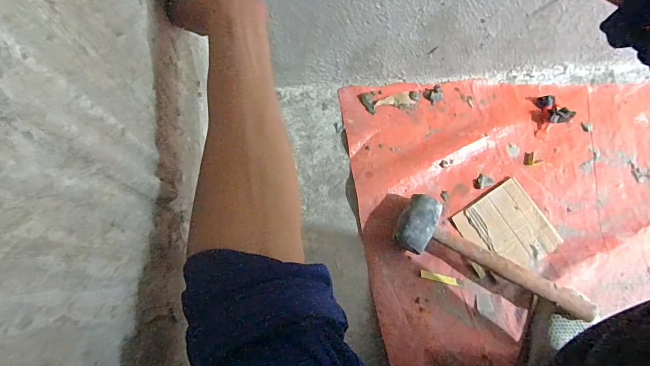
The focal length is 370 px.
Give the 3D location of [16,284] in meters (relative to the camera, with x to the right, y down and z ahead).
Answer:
(-0.116, 0.038, 0.139)

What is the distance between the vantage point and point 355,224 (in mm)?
678

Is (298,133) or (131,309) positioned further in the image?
(298,133)

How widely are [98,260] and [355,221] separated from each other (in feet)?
1.690

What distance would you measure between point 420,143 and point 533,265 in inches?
11.86

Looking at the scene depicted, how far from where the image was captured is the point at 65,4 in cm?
19.3

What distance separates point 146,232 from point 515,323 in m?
0.616

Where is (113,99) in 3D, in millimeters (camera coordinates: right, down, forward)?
(-134, -53, 234)

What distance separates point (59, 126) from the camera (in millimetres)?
173

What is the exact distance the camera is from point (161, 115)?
12.66 inches

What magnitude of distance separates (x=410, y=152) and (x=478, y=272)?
250 millimetres

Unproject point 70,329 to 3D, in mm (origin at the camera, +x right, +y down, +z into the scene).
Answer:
(-116, 67, 169)

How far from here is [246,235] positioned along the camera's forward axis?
0.249m

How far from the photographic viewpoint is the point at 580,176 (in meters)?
0.724

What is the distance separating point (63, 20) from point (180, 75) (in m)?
0.202

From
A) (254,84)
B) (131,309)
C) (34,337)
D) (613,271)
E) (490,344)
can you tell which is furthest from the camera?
(613,271)

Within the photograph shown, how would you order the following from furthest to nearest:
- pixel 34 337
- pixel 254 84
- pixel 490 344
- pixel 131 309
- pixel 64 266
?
pixel 490 344, pixel 254 84, pixel 131 309, pixel 64 266, pixel 34 337

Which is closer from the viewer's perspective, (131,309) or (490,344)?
(131,309)

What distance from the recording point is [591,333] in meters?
0.465

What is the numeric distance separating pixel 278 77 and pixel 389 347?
51.6 centimetres

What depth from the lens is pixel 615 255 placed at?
66.7cm

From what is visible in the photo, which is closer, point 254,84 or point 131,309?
point 131,309

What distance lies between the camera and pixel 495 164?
28.14 inches
